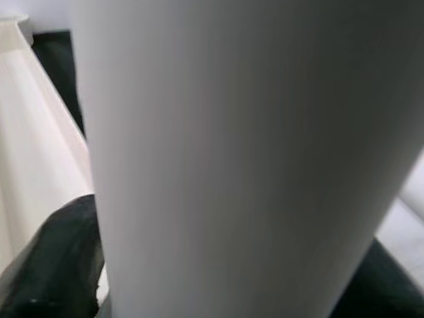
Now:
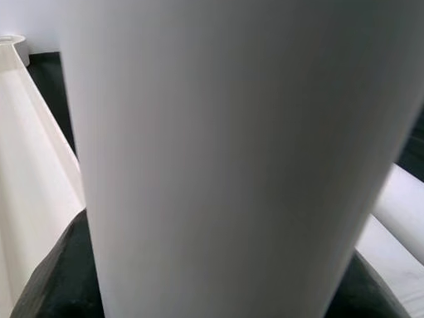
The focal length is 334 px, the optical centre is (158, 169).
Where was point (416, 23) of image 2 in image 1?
out of view
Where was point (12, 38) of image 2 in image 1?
[16, 17]
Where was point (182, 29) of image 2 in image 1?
out of view
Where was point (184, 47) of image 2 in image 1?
out of view
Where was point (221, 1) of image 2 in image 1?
out of view
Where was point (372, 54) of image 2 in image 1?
out of view
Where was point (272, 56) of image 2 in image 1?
out of view
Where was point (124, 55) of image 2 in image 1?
out of view
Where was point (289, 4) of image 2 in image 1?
out of view
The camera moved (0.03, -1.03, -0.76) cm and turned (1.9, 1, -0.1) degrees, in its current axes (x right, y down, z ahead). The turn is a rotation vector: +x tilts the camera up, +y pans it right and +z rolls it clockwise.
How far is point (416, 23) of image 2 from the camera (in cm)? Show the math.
Same point in image 1: out of view, so can't triangulate
Depth by eye ~ 4.2 cm
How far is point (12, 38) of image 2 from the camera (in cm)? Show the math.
Same point in image 1: (16, 17)
Lens distortion: small
Without the rotation = (16, 17) rotated by (-1.9, -1, 0.1) degrees = (11, 29)
Disparity in y = 29 - 38 = -9 px, too small to triangulate
Depth by eye ~ 43.8 cm
